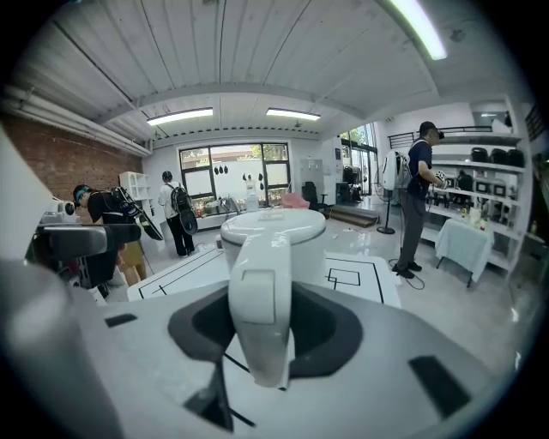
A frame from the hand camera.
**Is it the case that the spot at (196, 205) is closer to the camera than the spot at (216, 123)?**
nope

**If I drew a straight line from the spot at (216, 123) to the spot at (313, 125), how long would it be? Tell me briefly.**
I get 2.77 meters.

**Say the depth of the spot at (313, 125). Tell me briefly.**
It's about 3.30 meters away.

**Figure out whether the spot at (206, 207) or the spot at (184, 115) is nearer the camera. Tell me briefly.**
It's the spot at (184, 115).

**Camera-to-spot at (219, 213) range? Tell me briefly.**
Somewhere near 3.89 meters.

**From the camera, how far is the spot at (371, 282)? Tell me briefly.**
I'd estimate 0.31 meters.

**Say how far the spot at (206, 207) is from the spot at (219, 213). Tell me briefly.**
~0.46 meters

